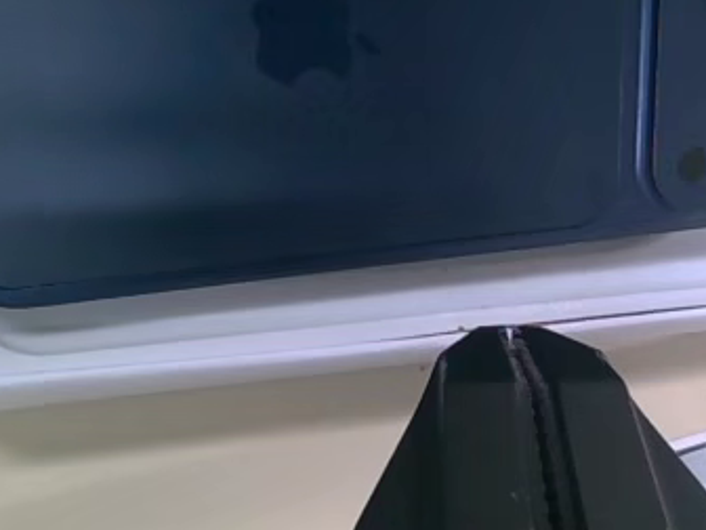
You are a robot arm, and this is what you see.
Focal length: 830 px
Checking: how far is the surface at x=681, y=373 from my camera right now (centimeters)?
16.0 centimeters
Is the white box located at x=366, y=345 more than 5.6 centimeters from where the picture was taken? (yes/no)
Yes
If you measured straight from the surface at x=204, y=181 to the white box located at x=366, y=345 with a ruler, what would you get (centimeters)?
3.6 centimeters
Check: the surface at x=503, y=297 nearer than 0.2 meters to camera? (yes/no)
Yes
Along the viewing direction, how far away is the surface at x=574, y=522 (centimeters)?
6.1 centimeters
